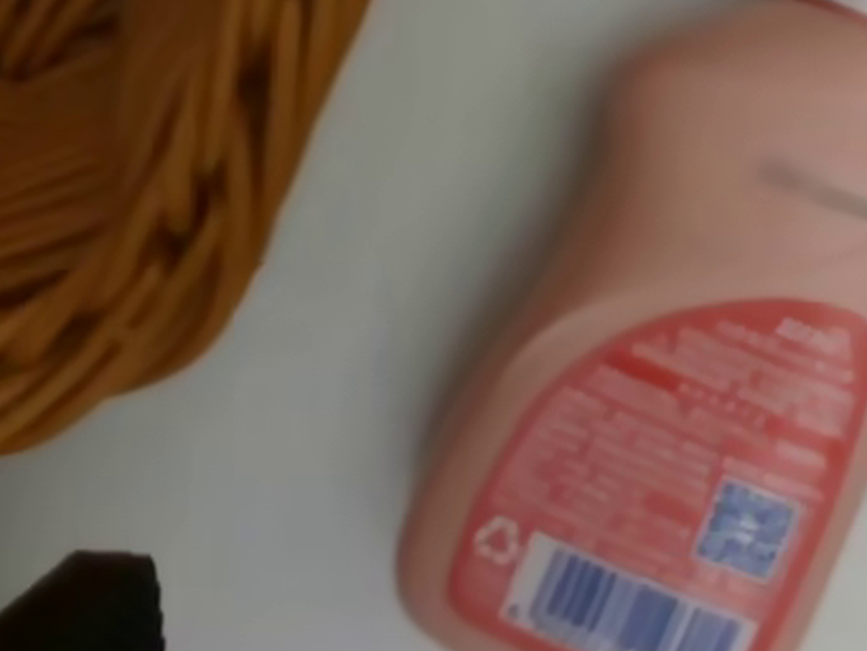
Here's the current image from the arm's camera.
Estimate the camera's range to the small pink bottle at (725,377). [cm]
18.0 cm
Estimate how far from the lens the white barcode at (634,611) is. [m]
0.183 m
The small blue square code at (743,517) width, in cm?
1.0 cm
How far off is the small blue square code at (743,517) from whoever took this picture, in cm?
18.2 cm
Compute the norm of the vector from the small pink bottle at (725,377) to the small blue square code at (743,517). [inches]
0.7 in
